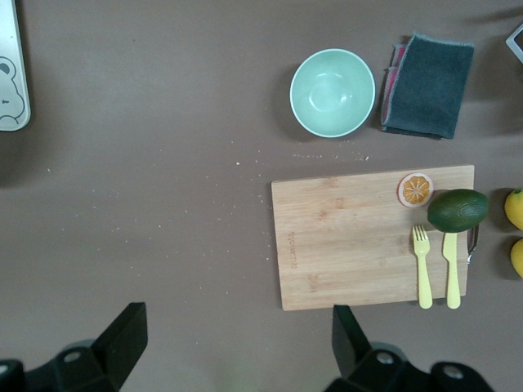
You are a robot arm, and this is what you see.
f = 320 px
Vertical direction of the blue bowl @ (333,89) from the cutting board @ (344,240) in the frame: up
To sit at the horizontal centre of the frame, the cutting board @ (344,240) should move left.
